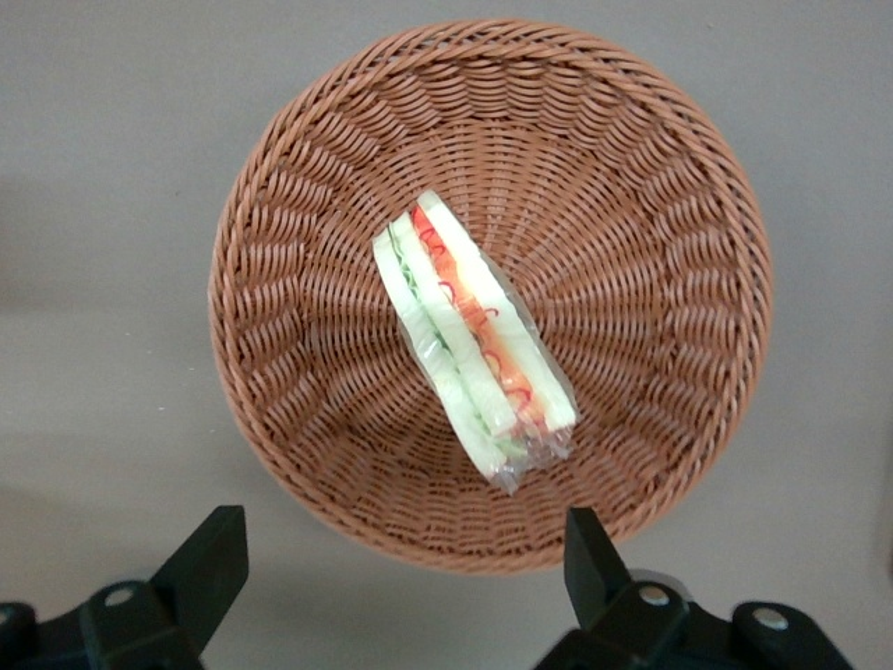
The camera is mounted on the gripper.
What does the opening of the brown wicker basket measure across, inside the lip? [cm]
about 27.3 centimeters

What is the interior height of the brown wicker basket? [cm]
about 4.5 centimeters

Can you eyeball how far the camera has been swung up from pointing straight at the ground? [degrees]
about 12 deg

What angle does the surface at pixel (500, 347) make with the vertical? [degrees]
about 50 deg

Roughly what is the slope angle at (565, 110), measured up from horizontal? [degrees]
about 65 deg

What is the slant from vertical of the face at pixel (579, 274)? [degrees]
about 86 deg

